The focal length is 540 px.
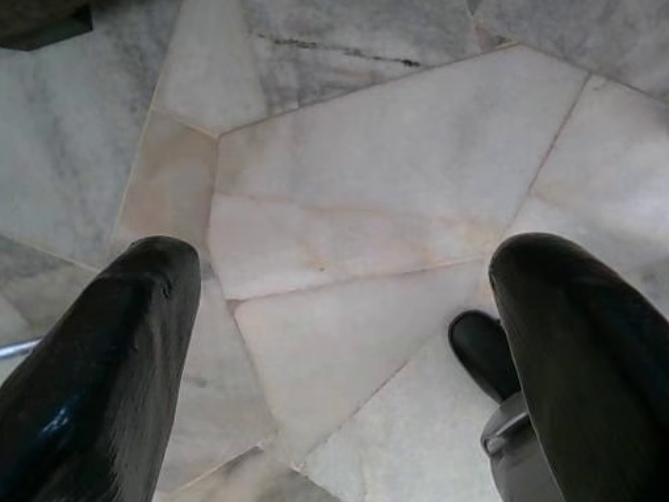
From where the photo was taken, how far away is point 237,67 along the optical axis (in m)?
0.72

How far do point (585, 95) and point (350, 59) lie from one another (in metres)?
0.29

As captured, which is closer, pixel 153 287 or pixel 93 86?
pixel 153 287

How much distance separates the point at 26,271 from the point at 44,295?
0.05 m

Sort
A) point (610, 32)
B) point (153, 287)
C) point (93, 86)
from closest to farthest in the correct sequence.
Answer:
point (153, 287)
point (610, 32)
point (93, 86)

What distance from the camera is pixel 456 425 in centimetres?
68.0

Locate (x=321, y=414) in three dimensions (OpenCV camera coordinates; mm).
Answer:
(-17, 214, 710)

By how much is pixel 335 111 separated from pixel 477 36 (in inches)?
7.89

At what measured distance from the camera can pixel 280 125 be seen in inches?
27.96

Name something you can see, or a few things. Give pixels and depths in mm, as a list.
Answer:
- marble floor (385, 163): 688 mm

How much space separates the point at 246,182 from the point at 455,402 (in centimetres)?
39.5

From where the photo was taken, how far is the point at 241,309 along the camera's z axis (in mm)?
726

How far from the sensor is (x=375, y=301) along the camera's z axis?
0.69 m

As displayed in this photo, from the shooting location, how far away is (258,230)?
0.72 meters

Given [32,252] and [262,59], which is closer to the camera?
[262,59]

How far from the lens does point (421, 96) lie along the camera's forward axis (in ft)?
2.22

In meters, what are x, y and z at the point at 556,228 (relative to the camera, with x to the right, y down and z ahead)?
(0.270, -0.029, 0.657)

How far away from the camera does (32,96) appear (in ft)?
2.56
